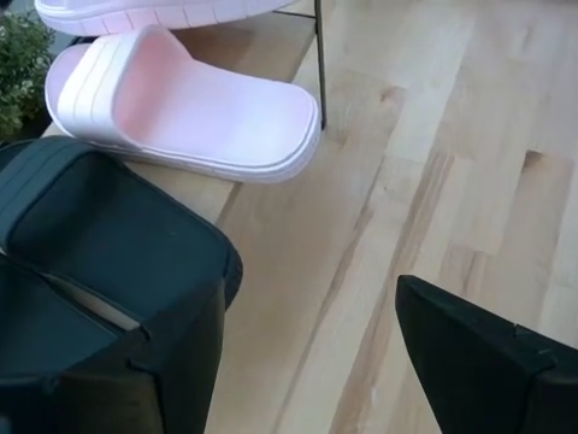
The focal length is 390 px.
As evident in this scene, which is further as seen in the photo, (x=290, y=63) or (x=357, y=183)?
(x=357, y=183)

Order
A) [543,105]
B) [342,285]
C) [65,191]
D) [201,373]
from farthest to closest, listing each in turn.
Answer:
[543,105] > [342,285] > [65,191] > [201,373]

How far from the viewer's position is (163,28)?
1.018 ft

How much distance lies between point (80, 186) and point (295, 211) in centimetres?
23.8

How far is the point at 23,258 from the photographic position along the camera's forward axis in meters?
0.24

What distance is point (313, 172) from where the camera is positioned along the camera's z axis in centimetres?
45.7

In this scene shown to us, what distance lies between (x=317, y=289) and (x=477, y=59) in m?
0.35

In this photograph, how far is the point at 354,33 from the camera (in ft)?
1.76

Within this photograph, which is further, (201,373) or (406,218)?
(406,218)

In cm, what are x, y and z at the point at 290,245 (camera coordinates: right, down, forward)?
(0.1, 3.1, 42.3)

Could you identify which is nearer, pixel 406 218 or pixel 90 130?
pixel 90 130

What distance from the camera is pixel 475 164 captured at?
434 mm

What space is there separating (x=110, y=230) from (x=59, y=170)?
4.9cm

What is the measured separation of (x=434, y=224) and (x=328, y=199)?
115 mm

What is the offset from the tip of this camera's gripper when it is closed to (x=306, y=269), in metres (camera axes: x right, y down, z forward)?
(0.012, 0.035, 0.300)

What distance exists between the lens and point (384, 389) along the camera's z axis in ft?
1.16

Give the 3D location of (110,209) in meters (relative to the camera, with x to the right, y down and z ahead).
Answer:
(-0.122, -0.005, 0.259)

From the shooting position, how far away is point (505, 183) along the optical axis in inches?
16.51

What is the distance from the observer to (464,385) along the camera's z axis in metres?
0.08

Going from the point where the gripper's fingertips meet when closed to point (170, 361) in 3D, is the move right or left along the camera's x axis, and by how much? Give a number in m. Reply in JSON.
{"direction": "left", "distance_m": 0.026}

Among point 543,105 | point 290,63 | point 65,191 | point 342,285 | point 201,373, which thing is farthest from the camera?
point 543,105

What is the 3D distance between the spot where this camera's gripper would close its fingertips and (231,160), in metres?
0.19

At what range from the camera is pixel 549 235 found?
39.1cm

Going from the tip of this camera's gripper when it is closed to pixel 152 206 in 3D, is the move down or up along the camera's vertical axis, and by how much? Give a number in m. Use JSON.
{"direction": "up", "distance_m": 0.027}

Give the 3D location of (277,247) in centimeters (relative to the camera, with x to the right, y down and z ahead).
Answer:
(-1.3, 3.3, 42.4)

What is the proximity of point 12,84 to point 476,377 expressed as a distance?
47.6 centimetres

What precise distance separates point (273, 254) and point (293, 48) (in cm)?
20.5
